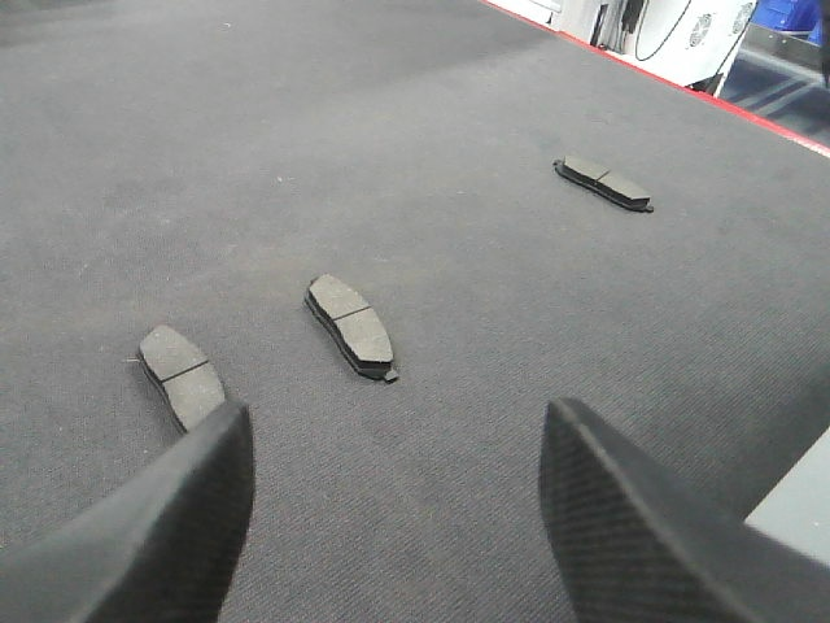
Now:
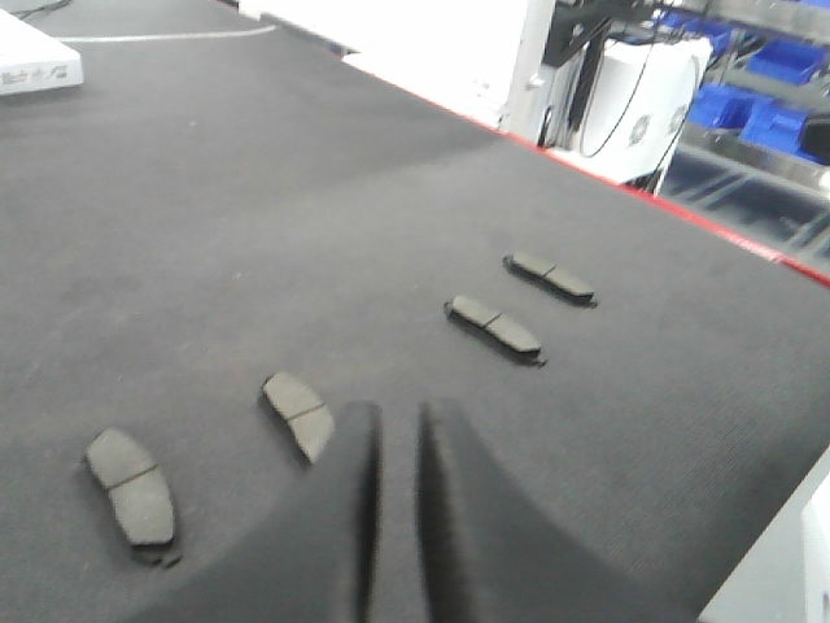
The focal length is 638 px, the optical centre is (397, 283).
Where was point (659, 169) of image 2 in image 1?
[719, 74]
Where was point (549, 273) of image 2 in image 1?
[602, 178]
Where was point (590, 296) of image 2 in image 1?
[645, 202]
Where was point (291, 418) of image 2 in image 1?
[337, 319]
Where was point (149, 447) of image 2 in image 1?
[200, 343]
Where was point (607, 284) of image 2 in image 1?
[664, 190]
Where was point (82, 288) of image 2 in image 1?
[126, 191]
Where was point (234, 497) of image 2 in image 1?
[284, 392]
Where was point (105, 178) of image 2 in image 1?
[143, 81]
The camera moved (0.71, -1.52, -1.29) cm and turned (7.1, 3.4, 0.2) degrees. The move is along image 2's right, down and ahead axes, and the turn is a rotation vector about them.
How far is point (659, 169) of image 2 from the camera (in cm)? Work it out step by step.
In image 1: (719, 74)
Lens distortion: small
With the camera's turn undone = (719, 74) rotated by (-7.1, -3.4, -0.2) degrees = (663, 162)
Shift in y = 162 - 169 = -7 px, too small to triangulate
Depth by eye ≈ 202.7 cm
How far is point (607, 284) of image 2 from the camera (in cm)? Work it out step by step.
In image 1: (664, 190)
Lens distortion: small
With the camera's turn undone = (664, 190) rotated by (-7.1, -3.4, -0.2) degrees = (618, 270)
Shift in y = 270 - 284 = -14 px
Pixels from centre = 270 - 283 = -13 px
Depth = (focal length · move down - pixels from centre · move ahead) / shift = (638 · (-1.52) - (-13) · (-1.29)) / (-14) = (-969.76 - 16.77) / (-14) = -986.53 / (-14) = 70.5 cm
